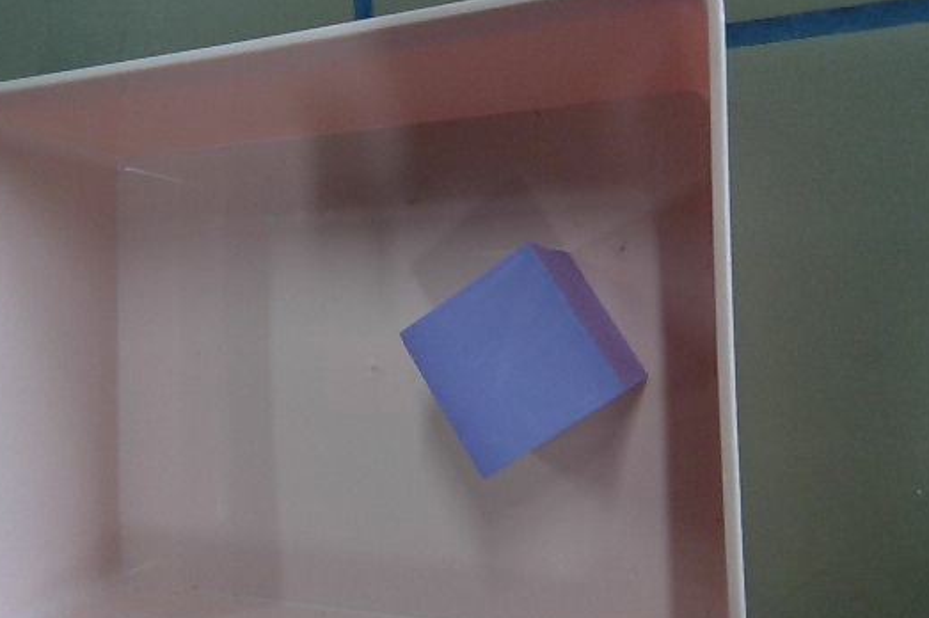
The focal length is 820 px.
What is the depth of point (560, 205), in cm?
34.5
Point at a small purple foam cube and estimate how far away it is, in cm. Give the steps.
Position in the image: (521, 354)
Endpoints: (474, 280), (565, 427)
Apparent span = sqrt((565 - 474)^2 + (427 - 280)^2) = 173 px
True span: about 6.0 cm
Depth = focal length * true span / apparent span = 820 * 6.0 / 173 = 28.4 cm
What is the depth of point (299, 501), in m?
0.387
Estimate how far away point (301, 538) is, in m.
0.385
